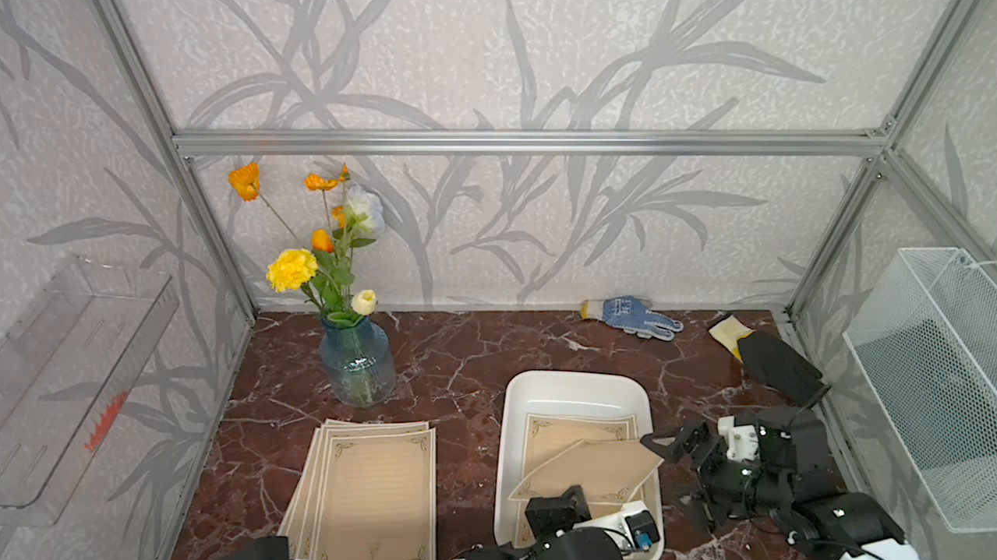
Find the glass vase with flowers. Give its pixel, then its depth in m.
(359, 364), 0.997 m
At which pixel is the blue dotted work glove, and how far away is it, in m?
(622, 312), 1.203 m
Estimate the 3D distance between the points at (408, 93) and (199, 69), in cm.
31.8
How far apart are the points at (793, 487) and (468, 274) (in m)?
0.784
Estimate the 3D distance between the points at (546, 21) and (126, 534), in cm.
100.0
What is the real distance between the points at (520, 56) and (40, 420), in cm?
83.0
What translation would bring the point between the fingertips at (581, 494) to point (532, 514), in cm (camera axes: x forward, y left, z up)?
-8.8, 7.2, -0.3
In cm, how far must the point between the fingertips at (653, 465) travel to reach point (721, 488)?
11.6
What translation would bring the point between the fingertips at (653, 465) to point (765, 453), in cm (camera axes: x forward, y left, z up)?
-15.6, -7.9, 4.2
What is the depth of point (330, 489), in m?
0.966
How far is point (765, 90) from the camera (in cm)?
92.1
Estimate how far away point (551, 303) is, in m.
1.275
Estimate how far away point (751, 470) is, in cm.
66.3
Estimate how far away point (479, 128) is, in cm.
96.5
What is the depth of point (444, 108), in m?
0.943
